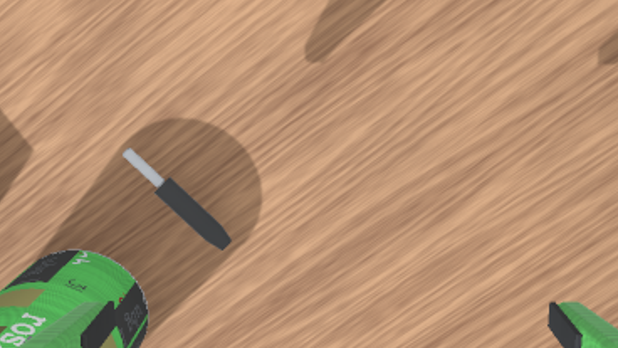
gap fingertips the surface at (88,152) (mm) = 146
fingertip-to-plug lateral offset (mm) = left 56
the plug z-depth (mm) = 238
the surface at (343,2) lateral displacement from the jaws (mm) = right 4
